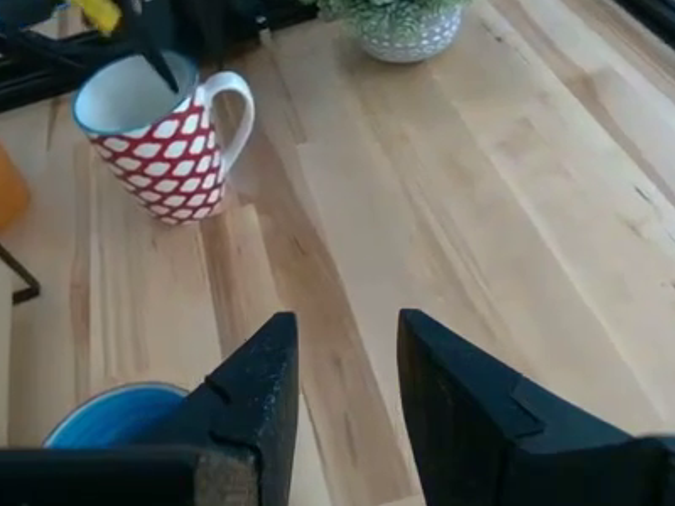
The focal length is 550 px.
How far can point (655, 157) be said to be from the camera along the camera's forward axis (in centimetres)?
39.8

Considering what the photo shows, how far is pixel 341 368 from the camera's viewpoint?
33.3 centimetres

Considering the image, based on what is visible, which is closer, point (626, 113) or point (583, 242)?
point (583, 242)

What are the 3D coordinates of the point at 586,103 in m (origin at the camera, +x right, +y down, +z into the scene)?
(0.192, -0.117, 0.437)

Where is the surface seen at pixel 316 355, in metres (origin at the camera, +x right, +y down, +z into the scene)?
(-0.014, 0.063, 0.340)

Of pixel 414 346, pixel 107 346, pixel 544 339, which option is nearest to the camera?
pixel 414 346

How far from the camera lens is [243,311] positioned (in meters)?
0.36

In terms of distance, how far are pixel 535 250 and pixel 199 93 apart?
24.1 cm

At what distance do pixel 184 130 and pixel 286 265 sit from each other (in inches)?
4.45

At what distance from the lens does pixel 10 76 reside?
0.53 m

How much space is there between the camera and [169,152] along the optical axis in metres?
0.35

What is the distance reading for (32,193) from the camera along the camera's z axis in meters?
0.46

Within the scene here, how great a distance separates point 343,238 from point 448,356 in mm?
306

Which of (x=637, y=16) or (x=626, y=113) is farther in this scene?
(x=637, y=16)

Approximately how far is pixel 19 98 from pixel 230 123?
0.24 m

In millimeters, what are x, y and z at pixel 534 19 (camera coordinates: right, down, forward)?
(178, -214, 507)

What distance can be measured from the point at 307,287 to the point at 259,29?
11.64 inches

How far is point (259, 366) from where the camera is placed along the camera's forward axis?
0.08 metres

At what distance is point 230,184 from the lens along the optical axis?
433 mm

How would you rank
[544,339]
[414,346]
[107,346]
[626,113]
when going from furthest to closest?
[626,113], [107,346], [544,339], [414,346]

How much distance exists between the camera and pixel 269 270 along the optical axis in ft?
1.25

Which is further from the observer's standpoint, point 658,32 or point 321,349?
point 658,32

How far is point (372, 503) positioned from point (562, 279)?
0.584ft
